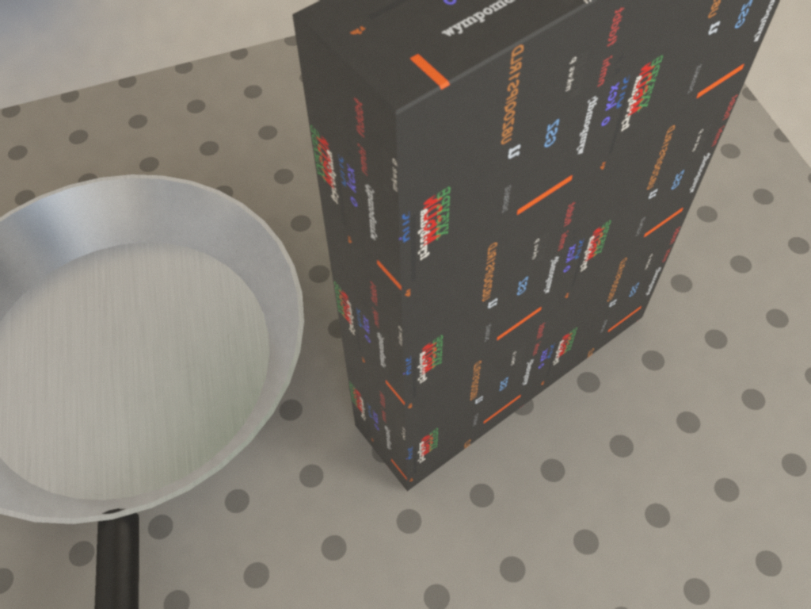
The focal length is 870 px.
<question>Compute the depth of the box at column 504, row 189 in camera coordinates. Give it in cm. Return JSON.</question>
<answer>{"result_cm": 32}</answer>
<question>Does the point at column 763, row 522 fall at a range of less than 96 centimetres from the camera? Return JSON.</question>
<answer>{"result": true}</answer>
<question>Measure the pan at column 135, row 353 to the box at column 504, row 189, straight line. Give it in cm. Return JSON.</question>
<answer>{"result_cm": 33}</answer>
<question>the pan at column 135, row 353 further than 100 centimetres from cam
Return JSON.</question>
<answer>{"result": false}</answer>
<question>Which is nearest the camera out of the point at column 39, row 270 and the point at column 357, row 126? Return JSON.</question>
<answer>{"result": "point at column 357, row 126"}</answer>
